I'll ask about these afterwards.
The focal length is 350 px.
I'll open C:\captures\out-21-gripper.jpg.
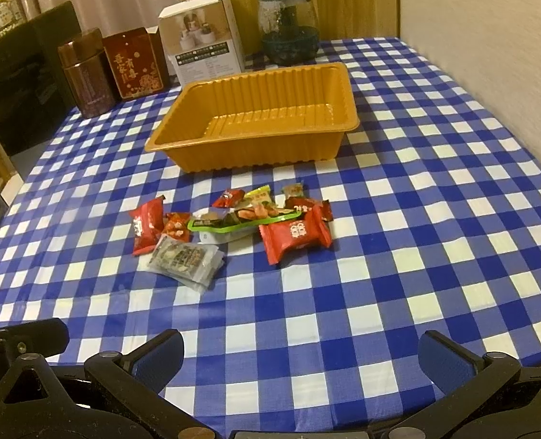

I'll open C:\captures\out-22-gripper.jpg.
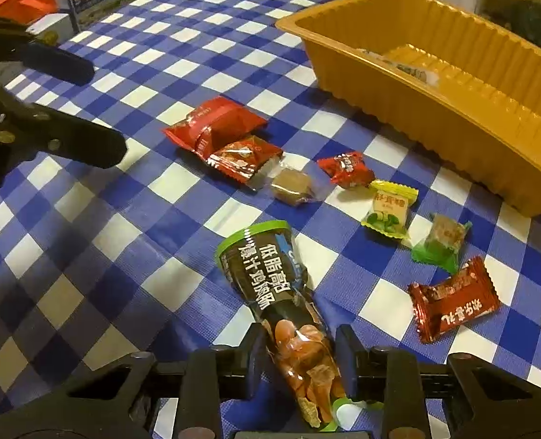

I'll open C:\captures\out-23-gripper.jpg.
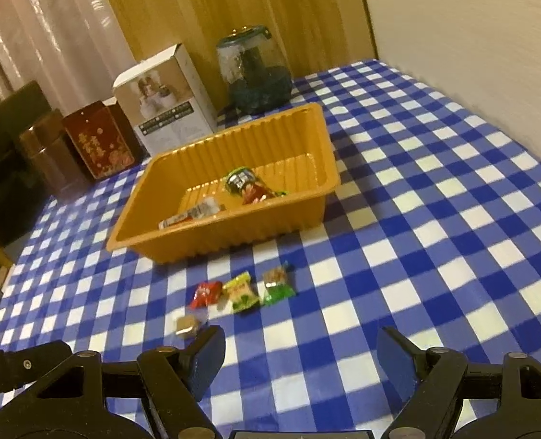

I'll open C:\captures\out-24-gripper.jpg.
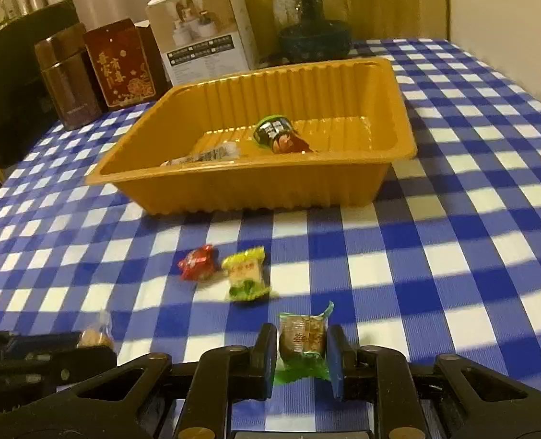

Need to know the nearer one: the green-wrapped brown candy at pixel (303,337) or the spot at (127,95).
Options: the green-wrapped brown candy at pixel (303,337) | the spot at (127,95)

the green-wrapped brown candy at pixel (303,337)

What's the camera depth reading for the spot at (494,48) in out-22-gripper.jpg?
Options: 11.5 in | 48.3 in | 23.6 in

11.5 in

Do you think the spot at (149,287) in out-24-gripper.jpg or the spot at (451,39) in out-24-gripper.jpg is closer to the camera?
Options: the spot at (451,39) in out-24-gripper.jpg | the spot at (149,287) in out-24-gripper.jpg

the spot at (149,287) in out-24-gripper.jpg

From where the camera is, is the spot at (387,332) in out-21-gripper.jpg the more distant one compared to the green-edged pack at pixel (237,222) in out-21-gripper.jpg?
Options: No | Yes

No

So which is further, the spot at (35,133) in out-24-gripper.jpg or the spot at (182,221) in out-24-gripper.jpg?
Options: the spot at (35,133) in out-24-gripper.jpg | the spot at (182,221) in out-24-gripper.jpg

the spot at (35,133) in out-24-gripper.jpg

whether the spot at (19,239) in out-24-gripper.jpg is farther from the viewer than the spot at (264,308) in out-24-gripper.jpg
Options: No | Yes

Yes

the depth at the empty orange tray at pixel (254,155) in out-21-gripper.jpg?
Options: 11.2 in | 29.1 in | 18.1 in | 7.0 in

18.1 in

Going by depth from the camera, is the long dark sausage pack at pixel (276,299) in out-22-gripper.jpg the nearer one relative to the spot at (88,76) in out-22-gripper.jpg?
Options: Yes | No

Yes

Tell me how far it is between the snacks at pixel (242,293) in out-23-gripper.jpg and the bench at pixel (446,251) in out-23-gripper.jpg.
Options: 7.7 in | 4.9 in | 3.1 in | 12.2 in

7.7 in

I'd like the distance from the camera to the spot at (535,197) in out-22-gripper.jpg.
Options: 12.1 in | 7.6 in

7.6 in

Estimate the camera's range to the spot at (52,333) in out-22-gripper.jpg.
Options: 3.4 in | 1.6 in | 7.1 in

7.1 in

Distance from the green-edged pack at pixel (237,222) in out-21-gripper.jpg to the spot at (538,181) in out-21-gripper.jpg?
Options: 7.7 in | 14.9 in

14.9 in

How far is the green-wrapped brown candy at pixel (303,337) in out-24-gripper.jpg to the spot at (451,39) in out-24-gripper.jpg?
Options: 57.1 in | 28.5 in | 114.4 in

28.5 in

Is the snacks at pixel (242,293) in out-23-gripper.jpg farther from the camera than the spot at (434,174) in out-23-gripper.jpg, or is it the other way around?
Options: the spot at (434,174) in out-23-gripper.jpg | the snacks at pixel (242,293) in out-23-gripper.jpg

the spot at (434,174) in out-23-gripper.jpg

